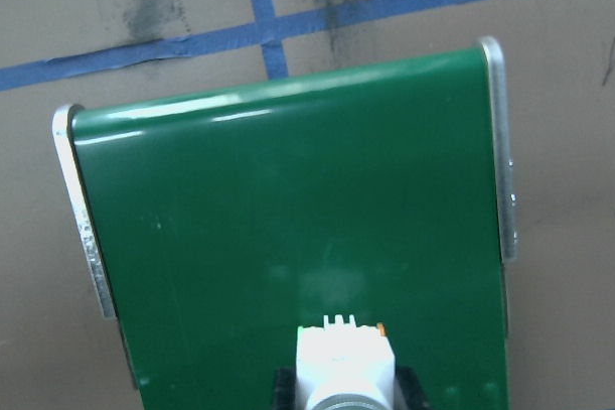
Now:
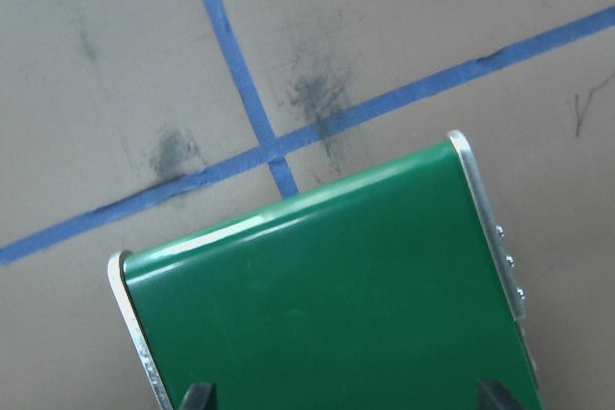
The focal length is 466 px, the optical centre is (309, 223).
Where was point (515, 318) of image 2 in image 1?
[504, 261]
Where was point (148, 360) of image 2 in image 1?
[88, 233]
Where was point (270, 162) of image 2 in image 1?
[264, 45]
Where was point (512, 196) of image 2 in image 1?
[520, 138]
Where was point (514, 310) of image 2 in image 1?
[505, 251]
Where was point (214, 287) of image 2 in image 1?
[178, 166]
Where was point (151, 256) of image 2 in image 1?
[106, 116]
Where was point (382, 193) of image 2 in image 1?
[391, 93]
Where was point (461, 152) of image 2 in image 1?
[491, 61]
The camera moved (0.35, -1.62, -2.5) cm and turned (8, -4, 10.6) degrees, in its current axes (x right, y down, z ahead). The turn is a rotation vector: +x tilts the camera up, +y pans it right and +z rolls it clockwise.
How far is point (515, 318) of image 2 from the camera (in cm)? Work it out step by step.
In image 1: (504, 261)
Lens distortion: small
Without the rotation = (504, 261) rotated by (-8, 4, -10.6) degrees = (557, 288)
Parallax in x = 557 − 515 = 42 px
Pixels from centre = 557 − 309 = 248 px
Depth = (focal length × move right − pixels from centre × move ahead) / parallax = (466 × 0.35 − 248 × (-2.5)) / 42 = (163.1 − (-620)) / 42 = 783.1 / 42 = 18.6 cm
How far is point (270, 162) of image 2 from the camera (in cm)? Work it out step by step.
In image 1: (264, 45)
Lens distortion: small
Without the rotation = (264, 45) rotated by (-8, 4, -10.6) degrees = (273, 124)
Parallax in y = 124 − 162 = -38 px
Pixels from centre = 124 − 223 = -99 px
Depth = (focal length × move down − pixels from centre × move ahead) / parallax = (466 × (-1.62) − (-99) × (-2.5)) / (-38) = (-754.92 − 247.5) / (-38) = -1002.42 / (-38) = 26.4 cm
